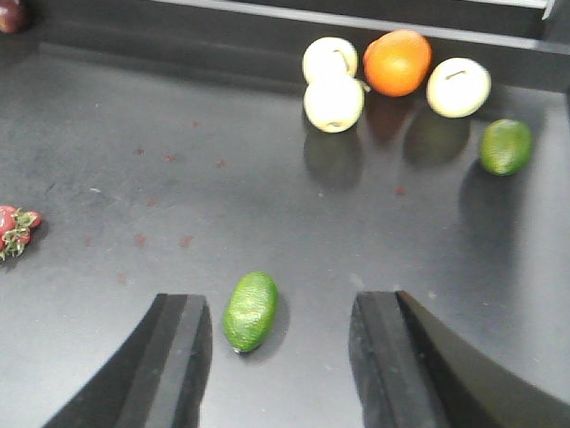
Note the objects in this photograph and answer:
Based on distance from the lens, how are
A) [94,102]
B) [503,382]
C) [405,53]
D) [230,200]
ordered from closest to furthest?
[503,382] < [230,200] < [405,53] < [94,102]

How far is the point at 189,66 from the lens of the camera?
773mm

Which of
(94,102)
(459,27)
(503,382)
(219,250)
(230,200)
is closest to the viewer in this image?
(503,382)

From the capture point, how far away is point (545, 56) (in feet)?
2.251

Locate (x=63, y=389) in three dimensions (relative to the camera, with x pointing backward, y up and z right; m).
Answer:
(-0.458, -0.172, -0.217)

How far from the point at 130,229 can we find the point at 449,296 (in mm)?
384

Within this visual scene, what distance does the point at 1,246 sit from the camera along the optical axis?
20.48 inches

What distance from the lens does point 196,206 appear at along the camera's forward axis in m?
0.592

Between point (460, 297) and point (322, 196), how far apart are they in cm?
20.3

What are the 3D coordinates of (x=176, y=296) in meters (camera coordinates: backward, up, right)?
(-0.111, -0.020, -0.026)

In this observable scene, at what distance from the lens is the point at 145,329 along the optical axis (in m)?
0.097

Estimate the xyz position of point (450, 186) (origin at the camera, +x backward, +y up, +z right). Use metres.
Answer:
(-0.609, 0.037, 0.218)

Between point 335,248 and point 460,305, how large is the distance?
0.149 metres

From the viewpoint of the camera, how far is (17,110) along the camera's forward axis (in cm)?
70.5

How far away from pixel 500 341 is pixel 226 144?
423mm

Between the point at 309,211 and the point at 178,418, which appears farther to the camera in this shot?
the point at 309,211

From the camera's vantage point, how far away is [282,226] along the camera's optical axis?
22.52 inches

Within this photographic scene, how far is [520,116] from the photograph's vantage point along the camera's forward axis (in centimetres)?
69.1

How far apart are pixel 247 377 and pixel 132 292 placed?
16.2cm

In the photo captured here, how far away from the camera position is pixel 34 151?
652 mm

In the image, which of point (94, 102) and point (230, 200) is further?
point (94, 102)

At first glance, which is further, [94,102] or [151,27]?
[151,27]

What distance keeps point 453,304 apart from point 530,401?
18.40 inches
